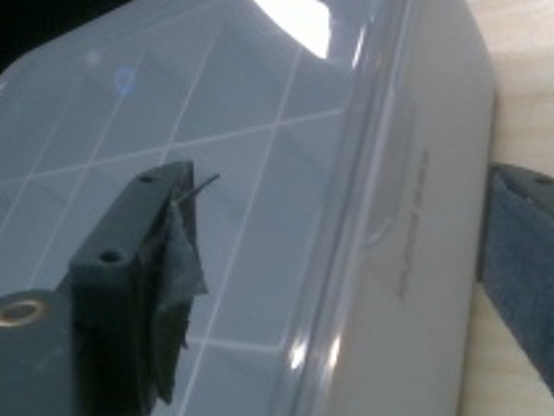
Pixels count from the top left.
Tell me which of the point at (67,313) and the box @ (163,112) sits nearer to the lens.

point at (67,313)

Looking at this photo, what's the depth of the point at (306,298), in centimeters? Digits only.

12.7

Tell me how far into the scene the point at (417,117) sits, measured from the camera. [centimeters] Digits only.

15.8

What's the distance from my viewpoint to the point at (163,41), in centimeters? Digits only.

29.1

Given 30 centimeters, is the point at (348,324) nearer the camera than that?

yes

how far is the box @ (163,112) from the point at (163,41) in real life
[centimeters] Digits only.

4.3

